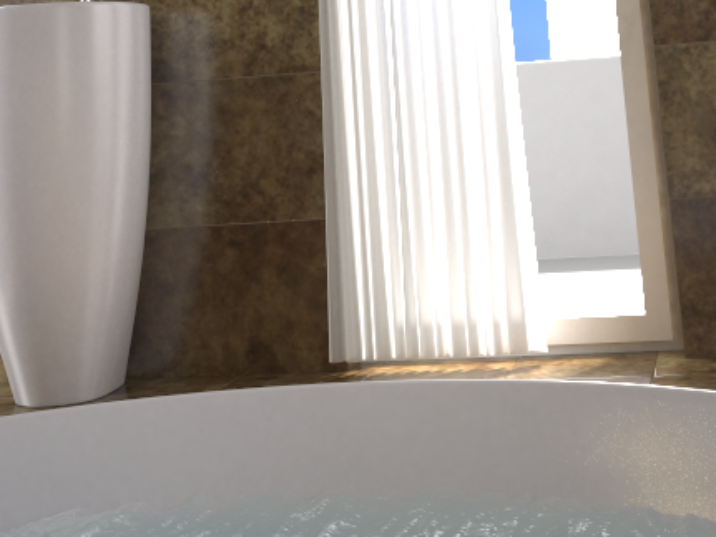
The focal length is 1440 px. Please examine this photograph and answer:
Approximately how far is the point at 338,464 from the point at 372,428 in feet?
0.23

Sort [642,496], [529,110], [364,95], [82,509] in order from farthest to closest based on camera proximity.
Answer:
[529,110]
[364,95]
[82,509]
[642,496]

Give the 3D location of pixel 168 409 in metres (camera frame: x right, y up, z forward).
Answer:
(-0.28, -0.19, 2.29)

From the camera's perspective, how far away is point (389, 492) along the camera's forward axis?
7.19 ft

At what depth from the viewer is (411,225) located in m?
3.61

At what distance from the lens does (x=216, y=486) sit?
88.0 inches

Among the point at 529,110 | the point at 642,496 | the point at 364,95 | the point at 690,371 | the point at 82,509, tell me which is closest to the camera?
the point at 642,496

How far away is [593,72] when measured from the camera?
19.7 ft

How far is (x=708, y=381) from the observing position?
3211mm

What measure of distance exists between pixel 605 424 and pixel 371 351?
1548 millimetres

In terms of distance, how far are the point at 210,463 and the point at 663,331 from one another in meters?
1.65

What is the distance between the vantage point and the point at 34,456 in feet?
7.28

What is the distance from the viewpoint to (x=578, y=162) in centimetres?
606

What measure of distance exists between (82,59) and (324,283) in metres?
0.82

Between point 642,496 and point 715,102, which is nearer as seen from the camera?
point 642,496

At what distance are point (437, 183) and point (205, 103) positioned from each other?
630mm

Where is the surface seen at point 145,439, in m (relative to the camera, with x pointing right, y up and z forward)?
(-0.31, -0.23, 2.26)

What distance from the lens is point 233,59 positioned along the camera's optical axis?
368cm

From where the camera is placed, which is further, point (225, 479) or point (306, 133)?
point (306, 133)

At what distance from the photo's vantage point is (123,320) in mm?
3600

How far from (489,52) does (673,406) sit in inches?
62.3

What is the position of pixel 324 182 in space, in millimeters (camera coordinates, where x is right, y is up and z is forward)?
(-82, 206, 3610)

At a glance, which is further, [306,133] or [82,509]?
[306,133]
